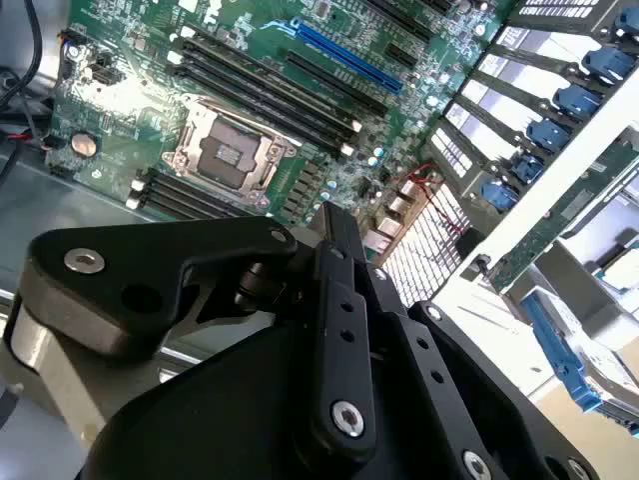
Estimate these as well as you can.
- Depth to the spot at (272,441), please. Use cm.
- 6.1 cm
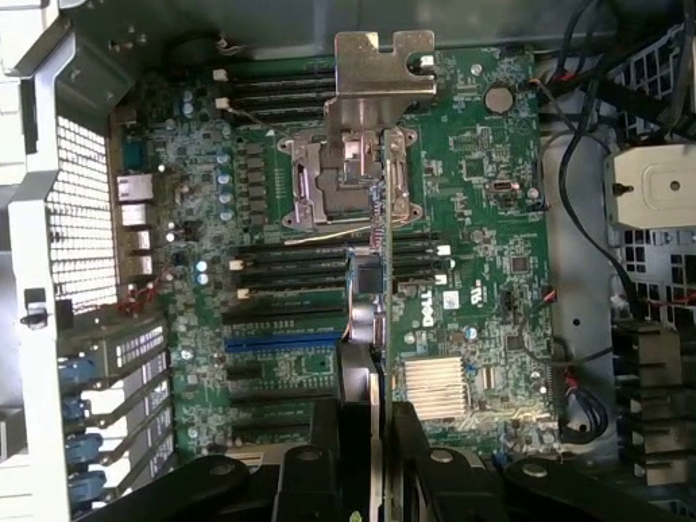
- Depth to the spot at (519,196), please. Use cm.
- 39.7 cm
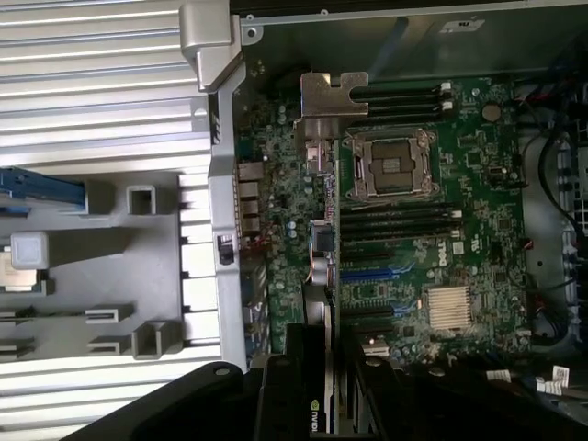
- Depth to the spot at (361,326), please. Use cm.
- 39.3 cm
